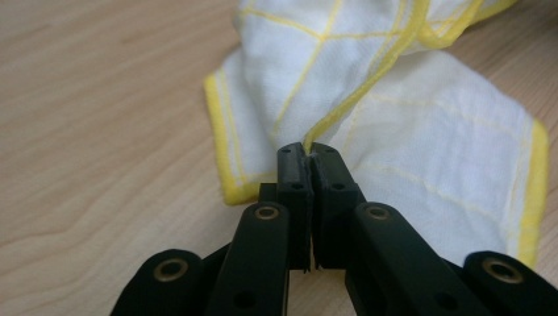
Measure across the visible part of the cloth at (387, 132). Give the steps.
True size ≈ 16.0 cm
Opposite edges: (215, 132), (545, 132)
Size in pixels = 545 - 215 = 330 px
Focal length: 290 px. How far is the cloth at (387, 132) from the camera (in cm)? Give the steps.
Depth = focal length × true size / size in pixels = 290 × 16.0 / 330 = 14.1 cm
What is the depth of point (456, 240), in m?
0.099
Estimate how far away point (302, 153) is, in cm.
10.2
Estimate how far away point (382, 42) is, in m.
0.132
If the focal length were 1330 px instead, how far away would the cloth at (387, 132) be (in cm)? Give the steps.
Depth = focal length × true size / size in pixels = 1330 × 16.0 / 330 = 64.5 cm
